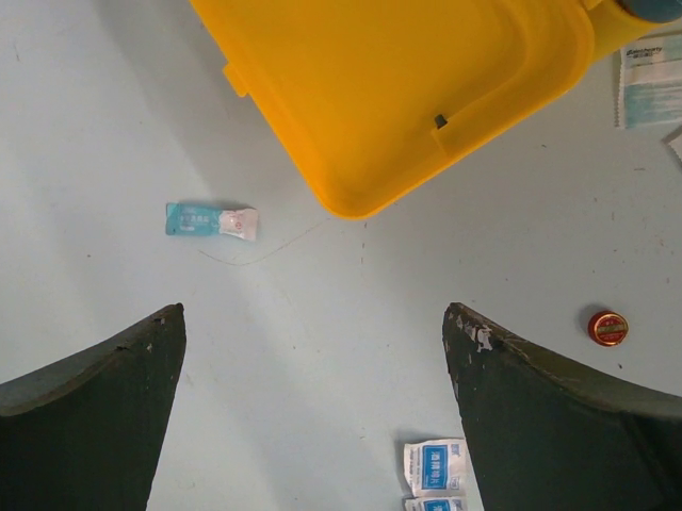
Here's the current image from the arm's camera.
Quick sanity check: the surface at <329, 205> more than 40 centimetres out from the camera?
no
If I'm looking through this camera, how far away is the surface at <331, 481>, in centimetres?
37.2 centimetres
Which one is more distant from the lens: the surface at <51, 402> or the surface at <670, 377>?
the surface at <670, 377>
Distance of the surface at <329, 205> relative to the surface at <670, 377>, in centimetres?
29.3 centimetres
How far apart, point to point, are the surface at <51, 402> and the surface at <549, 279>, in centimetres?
34.2 centimetres
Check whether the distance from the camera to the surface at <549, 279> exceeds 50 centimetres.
no
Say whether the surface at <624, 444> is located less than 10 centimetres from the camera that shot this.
yes
